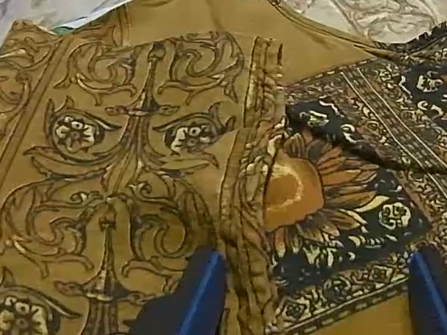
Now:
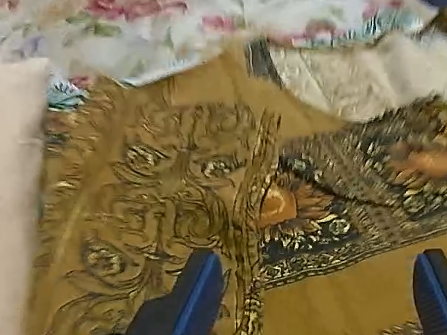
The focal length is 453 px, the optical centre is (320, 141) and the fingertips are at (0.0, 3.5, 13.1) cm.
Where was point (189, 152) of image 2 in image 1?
[147, 116]
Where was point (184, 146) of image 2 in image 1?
[139, 106]
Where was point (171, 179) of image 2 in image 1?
[122, 161]
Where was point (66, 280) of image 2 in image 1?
out of view
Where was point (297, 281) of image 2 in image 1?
[338, 320]
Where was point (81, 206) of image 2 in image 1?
out of view
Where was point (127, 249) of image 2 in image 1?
[59, 292]
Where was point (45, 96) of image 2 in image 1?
out of view
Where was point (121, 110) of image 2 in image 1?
[45, 66]
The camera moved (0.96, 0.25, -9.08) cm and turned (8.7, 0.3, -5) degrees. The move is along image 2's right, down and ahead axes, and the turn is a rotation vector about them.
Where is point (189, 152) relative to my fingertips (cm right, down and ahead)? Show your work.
In image 1: (147, 116)
Lens distortion: significant, but it mostly cancels in the depth
With the camera's turn undone = (147, 116) rotated by (-8.7, -0.3, 5) degrees = (144, 170)
Shift in x = 144 - 189 = -45 px
Pixels from centre = 144 - 320 = -176 px
Depth = (focal length * move right - pixels from centre * move ahead) / shift = (453 * 0.96 - (-176) * (-9.08)) / (-45) = (434.88 - 1598.08) / (-45) = -1163.2 / (-45) = 25.8 cm
Right of the camera ≈ -7.7 cm
Down from the camera ≈ 0.7 cm
From the fingertips = (right, down, depth) - fingertips = (-7.7, 0.7, 25.8) - (0.0, 3.5, 13.1) = (-7.7, -2.8, 12.7) cm
Between the fingers? no
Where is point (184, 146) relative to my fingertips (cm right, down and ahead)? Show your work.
In image 1: (139, 106)
Lens distortion: significant, but it mostly cancels in the depth
With the camera's turn undone = (139, 106) rotated by (-8.7, -0.3, 5) degrees = (137, 159)
Shift in x = 137 - 184 = -47 px
Pixels from centre = 137 - 320 = -183 px
Depth = (focal length * move right - pixels from centre * move ahead) / shift = (453 * 0.96 - (-183) * (-9.08)) / (-47) = (434.88 - 1661.64) / (-47) = -1226.76 / (-47) = 26.1 cm
Right of the camera ≈ -8.1 cm
Down from the camera ≈ 0.3 cm
From the fingertips = (right, down, depth) - fingertips = (-8.1, 0.3, 26.1) - (0.0, 3.5, 13.1) = (-8.1, -3.2, 13.0) cm
Between the fingers? no
